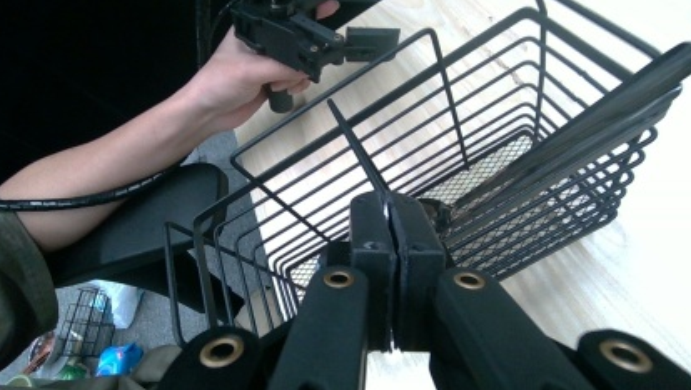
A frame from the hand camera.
[INFO] sensor-to-dark utensil handle located at (595, 119) distance: 13.5 cm
[INFO] lens-to-point at (418, 244) distance: 7.8 cm
[INFO] the point at (79, 304) vs the point at (244, 42) nearer: the point at (244, 42)
[INFO] the point at (296, 29) → the dark utensil handle located at (595, 119) length: 20.2 cm
[INFO] the point at (171, 117) depth from viewpoint: 31.2 cm
[INFO] nearest to cam (the point at (109, 322)|the point at (296, 29)): the point at (296, 29)
